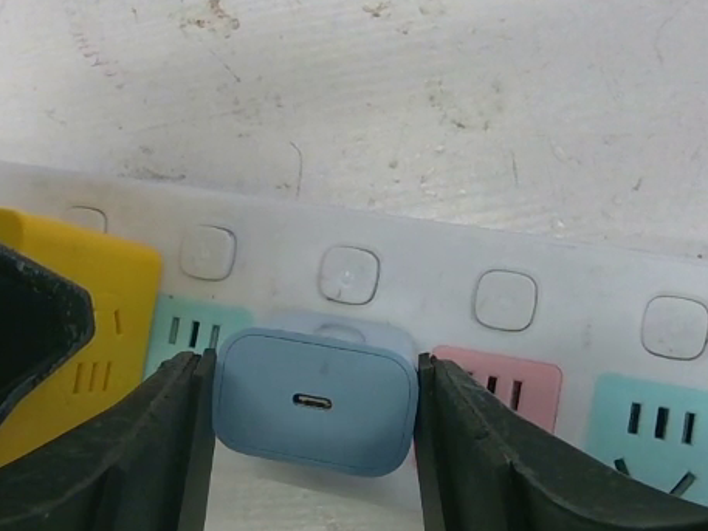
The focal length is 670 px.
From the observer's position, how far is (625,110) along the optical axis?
20.5 centimetres

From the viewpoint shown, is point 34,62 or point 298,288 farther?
point 34,62

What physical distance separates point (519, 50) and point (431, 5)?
0.105ft

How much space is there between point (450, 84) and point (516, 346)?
0.088 metres

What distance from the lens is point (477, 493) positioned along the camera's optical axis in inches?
3.42

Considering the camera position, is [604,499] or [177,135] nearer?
[604,499]

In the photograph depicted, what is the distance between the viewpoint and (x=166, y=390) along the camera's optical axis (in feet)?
0.379

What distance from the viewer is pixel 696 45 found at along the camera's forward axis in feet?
0.668

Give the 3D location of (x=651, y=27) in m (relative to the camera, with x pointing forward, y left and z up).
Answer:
(0.206, -0.089, 0.071)

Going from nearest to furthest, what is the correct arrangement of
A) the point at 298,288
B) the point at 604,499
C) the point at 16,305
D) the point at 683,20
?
the point at 604,499 → the point at 16,305 → the point at 298,288 → the point at 683,20

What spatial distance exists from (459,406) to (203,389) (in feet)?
0.164

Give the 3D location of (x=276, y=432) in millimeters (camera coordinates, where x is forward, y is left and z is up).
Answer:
(136, 16, -34)

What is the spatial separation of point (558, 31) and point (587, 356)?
10.3 cm

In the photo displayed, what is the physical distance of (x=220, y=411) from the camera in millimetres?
137

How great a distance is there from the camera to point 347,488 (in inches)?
8.18

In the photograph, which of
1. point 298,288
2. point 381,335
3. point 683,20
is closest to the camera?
point 381,335

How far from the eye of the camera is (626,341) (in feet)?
0.565

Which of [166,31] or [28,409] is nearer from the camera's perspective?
[28,409]

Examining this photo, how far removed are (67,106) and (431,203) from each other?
0.135m

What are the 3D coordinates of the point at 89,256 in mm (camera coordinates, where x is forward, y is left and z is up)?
(162, 65, 2)

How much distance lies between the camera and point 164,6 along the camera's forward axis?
0.236 m

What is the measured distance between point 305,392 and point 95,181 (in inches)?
4.11

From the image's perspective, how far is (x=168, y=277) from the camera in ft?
0.625
